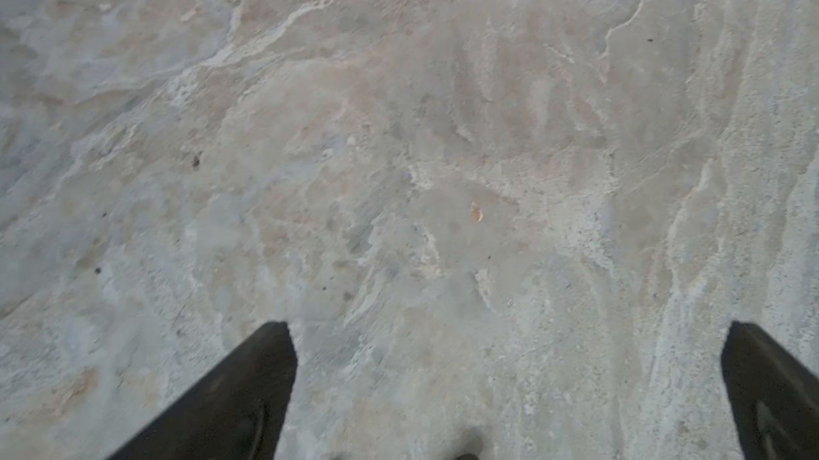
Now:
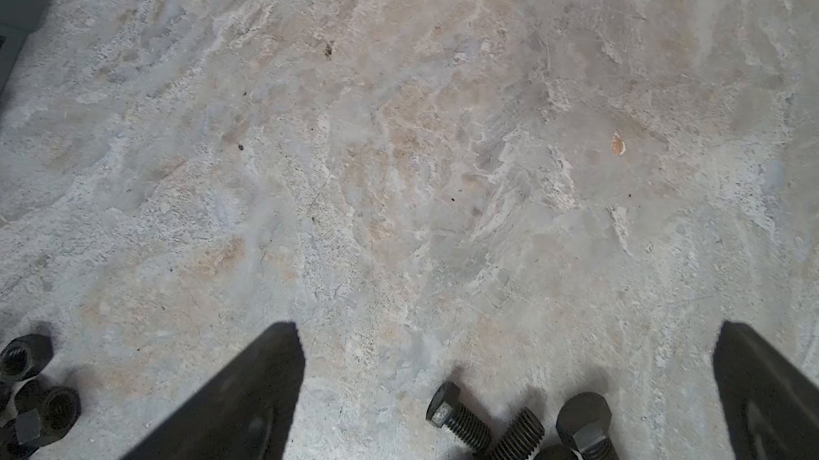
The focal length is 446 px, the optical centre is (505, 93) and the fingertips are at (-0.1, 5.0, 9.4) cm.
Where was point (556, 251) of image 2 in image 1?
[426, 321]
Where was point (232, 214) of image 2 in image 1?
[84, 344]
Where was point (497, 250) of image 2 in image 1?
[370, 331]
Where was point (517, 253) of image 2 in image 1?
[389, 330]
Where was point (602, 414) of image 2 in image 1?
out of view
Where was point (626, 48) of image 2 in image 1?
[476, 128]
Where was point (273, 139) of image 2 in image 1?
[135, 256]
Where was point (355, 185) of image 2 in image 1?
[223, 290]
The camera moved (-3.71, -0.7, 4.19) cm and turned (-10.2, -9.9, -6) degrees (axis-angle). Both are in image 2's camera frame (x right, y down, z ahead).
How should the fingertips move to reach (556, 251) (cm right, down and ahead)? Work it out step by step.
Same point in image 1: (426, 321)
Lens distortion: small
Without the rotation = (426, 321) rotated by (10.2, 9.9, 6) degrees = (489, 221)
Parallax in x = 489 - 556 = -67 px
Pixels from centre = 489 - 505 = -16 px
Depth = (focal length × move right - pixels from centre × move ahead) / parallax = (446 × (-3.71) - (-16) × 4.19) / (-67) = (-1654.66 - (-67.04)) / (-67) = -1587.62 / (-67) = 23.7 cm
Right of the camera ≈ 2.8 cm
Down from the camera ≈ 7.8 cm
From the fingertips = (right, down, depth) - fingertips = (2.8, 7.8, 23.7) - (-0.1, 5.0, 9.4) = (2.9, 2.8, 14.3) cm
Is that point where the fingertips would close? no
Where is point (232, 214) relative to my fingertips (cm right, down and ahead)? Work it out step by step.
Same point in image 1: (84, 344)
Lens distortion: small, but non-square pixels can throw off triangulation
Estimated depth ≈ 24.8 cm
Right of the camera ≈ -15.1 cm
Down from the camera ≈ 6.2 cm
From the fingertips = (right, down, depth) - fingertips = (-15.1, 6.2, 24.8) - (-0.1, 5.0, 9.4) = (-15.0, 1.2, 15.4) cm
Is that point where the fingertips would close? no
